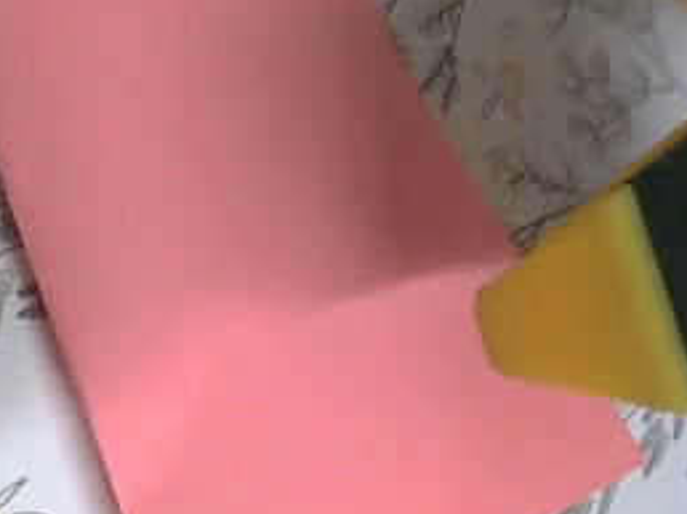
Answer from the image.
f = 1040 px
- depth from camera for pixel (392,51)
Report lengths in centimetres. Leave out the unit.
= 23.0
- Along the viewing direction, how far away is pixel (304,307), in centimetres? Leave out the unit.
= 20.3
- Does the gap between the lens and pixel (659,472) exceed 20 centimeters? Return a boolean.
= True
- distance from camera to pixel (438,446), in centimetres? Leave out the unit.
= 22.2
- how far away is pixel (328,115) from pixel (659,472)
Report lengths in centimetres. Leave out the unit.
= 13.0
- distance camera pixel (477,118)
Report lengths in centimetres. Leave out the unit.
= 24.6
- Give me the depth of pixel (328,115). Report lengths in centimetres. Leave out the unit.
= 21.5
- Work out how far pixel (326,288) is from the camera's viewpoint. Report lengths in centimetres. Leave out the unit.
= 20.7
